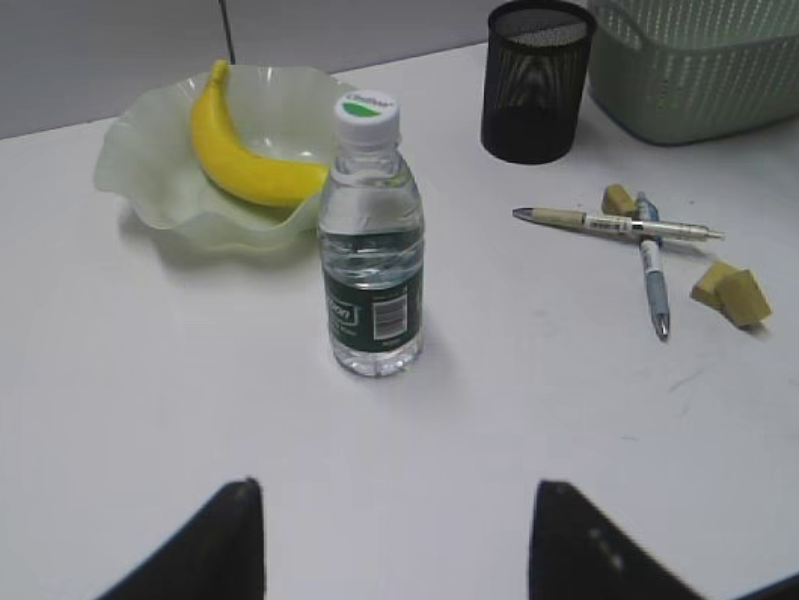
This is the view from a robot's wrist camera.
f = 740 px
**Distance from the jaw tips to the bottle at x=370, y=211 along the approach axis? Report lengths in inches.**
10.5 in.

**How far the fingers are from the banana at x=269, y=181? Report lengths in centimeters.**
44.9 cm.

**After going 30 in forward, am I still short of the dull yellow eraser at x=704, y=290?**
Nope.

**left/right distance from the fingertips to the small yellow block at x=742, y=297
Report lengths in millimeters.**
Right: 218 mm.

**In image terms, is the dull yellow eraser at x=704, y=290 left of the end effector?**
Nope.

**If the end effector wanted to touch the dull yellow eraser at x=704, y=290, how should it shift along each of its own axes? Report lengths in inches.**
Right: 8.1 in, down: 2.8 in and forward: 14.2 in.

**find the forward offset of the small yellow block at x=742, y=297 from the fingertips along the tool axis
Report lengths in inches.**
13.3 in.

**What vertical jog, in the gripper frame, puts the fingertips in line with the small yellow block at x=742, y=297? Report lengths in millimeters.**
Down: 68 mm.

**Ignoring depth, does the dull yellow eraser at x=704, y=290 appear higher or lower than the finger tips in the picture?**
Higher.

